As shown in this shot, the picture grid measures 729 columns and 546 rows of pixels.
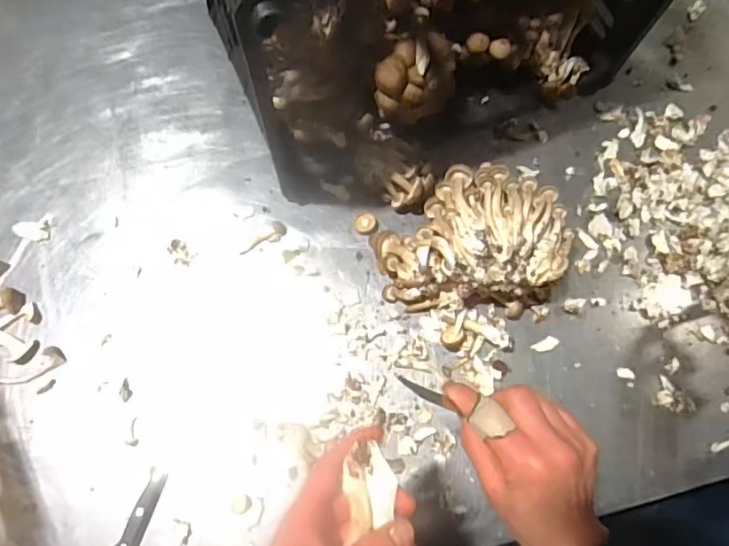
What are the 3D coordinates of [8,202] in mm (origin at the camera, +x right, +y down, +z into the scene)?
(-453, -90, 678)

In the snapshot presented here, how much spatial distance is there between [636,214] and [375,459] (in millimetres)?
540

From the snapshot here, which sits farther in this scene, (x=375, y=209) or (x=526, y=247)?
(x=375, y=209)

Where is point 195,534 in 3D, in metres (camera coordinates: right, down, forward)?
(-0.181, 0.281, 0.570)

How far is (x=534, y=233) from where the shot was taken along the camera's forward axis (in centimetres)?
60.3

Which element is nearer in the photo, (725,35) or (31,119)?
(31,119)

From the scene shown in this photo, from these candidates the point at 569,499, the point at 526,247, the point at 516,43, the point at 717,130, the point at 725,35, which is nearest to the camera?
the point at 569,499

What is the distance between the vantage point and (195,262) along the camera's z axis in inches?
25.75

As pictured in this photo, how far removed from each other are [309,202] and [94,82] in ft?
1.164

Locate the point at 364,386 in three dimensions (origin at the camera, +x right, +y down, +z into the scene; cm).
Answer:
(-0.1, 13.1, 61.6)

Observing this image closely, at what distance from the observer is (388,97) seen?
0.607m

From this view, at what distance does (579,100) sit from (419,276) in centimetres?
37.2

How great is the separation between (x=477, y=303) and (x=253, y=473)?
0.328 m

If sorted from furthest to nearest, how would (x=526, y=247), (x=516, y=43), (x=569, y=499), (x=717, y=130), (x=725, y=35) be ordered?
(x=725, y=35) > (x=717, y=130) > (x=516, y=43) > (x=526, y=247) > (x=569, y=499)

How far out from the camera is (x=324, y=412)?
60.3cm

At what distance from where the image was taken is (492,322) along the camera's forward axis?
636 mm

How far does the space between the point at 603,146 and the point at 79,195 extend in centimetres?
70.1

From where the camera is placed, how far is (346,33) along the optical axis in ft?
1.883

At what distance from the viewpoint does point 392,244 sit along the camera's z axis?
0.627 m

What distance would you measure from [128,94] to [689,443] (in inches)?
33.02

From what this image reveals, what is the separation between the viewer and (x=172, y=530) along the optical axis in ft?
1.865

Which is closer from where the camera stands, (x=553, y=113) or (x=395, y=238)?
(x=395, y=238)

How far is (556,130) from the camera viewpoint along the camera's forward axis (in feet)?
2.428
